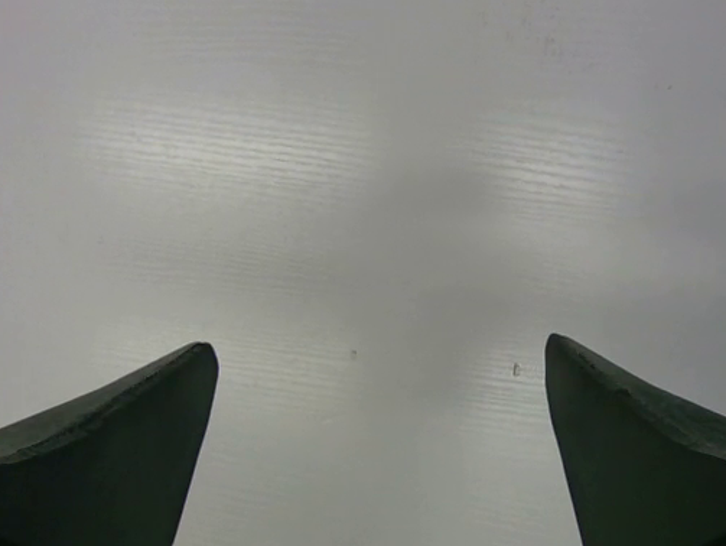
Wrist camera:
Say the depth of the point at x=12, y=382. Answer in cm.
37.3 cm or so.

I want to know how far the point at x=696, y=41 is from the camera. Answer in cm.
Roughly 27.0 cm.

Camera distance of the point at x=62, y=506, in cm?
The depth is 8.4 cm.

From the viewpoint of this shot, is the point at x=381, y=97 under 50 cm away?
yes

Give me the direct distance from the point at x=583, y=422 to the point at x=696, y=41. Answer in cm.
About 24.2 cm, straight-line.

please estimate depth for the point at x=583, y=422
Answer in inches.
Somewhere near 4.6 in.

